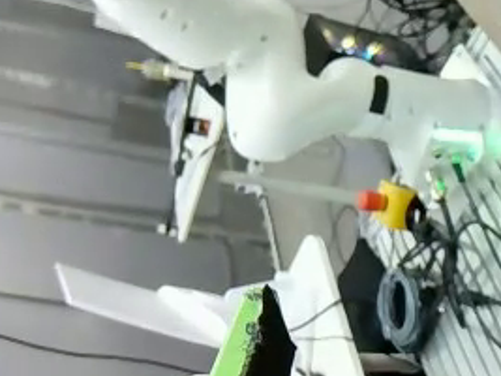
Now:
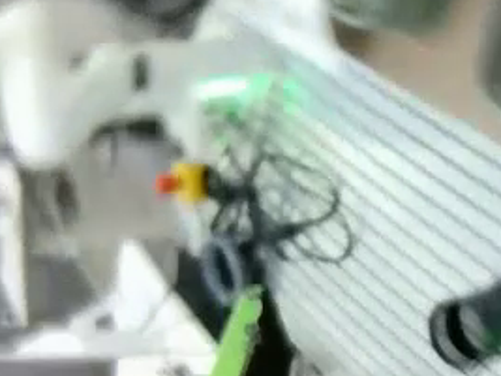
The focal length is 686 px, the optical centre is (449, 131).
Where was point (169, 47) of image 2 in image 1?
[413, 78]
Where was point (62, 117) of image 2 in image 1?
[290, 121]
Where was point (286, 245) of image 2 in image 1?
[468, 312]
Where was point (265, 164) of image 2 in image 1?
[475, 226]
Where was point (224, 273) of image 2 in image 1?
[398, 309]
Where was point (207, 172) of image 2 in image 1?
[415, 202]
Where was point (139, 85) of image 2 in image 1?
[374, 109]
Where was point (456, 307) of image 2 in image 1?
out of view
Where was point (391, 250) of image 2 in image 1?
out of view
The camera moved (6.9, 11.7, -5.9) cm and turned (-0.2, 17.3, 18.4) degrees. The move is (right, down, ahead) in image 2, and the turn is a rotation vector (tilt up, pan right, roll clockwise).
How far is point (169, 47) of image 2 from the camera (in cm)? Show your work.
In image 1: (413, 78)
Lens distortion: too large to triangulate
Estimated depth ≈ 101.7 cm
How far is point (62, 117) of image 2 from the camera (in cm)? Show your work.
In image 1: (290, 121)
Lens distortion: too large to triangulate
Estimated depth ≈ 86.5 cm
